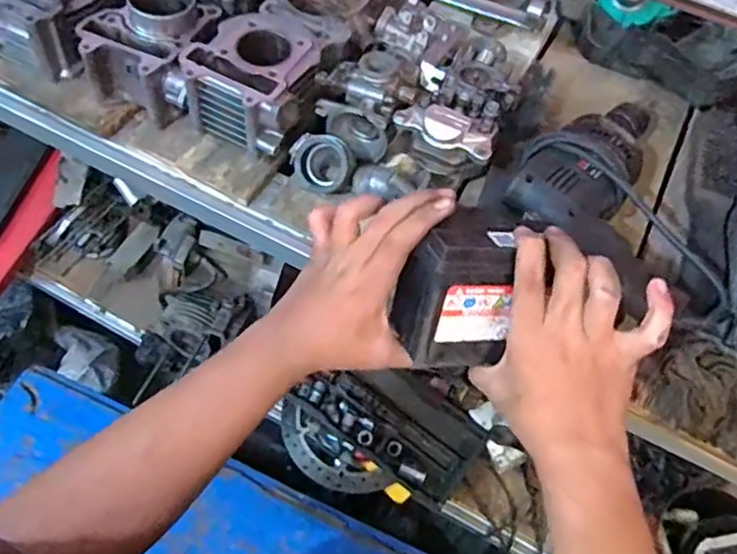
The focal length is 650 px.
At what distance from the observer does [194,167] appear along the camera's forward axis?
63.3 cm

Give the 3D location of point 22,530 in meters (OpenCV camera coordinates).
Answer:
(-0.220, 0.160, 0.409)

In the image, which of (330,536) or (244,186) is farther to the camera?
(330,536)

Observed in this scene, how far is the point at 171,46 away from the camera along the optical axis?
62.9 cm

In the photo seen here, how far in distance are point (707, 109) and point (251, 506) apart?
33.53 inches

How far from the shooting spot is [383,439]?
105.4cm

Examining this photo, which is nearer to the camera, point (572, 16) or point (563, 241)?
point (563, 241)

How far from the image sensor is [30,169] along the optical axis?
1.191 meters

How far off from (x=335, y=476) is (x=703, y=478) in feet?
2.016

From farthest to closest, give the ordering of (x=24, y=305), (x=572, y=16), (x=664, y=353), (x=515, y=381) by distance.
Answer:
(x=24, y=305), (x=572, y=16), (x=664, y=353), (x=515, y=381)

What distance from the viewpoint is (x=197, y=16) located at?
2.099 ft

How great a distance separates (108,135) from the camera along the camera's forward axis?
654mm

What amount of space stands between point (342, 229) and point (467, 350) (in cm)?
13.2

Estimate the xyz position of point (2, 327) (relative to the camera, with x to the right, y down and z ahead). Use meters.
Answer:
(-0.762, 0.105, 1.347)

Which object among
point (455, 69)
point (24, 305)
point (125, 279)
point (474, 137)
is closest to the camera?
point (474, 137)

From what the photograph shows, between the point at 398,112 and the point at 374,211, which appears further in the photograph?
the point at 398,112

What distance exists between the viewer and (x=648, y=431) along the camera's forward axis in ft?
1.857

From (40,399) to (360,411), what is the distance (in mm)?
538

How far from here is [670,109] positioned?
0.742m

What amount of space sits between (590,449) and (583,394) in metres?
0.035

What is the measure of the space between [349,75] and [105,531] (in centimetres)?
43.5

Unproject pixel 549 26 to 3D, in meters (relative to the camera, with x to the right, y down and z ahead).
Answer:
(0.216, -0.298, 0.769)

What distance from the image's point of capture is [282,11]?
0.670m
